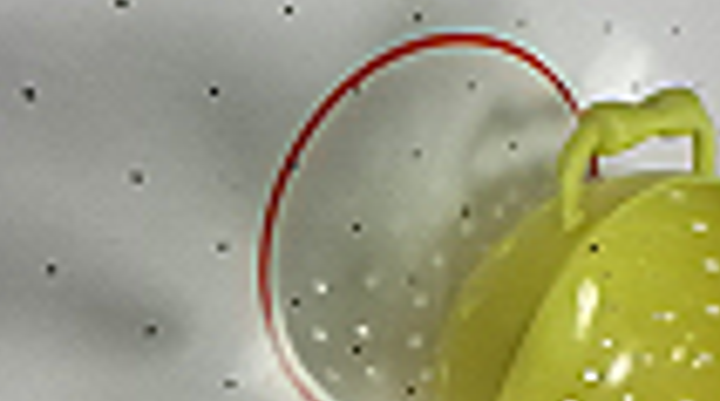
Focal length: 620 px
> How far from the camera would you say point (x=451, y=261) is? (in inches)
7.3 inches from the camera.
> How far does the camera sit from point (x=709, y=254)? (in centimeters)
Estimated at 18.7 centimeters.
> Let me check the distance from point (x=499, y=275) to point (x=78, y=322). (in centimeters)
About 9.5 centimeters, straight-line.
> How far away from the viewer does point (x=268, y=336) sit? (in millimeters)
Depth: 162 millimeters.
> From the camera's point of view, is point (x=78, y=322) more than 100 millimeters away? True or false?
true
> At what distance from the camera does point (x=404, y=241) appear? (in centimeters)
It's about 17.7 centimeters away.
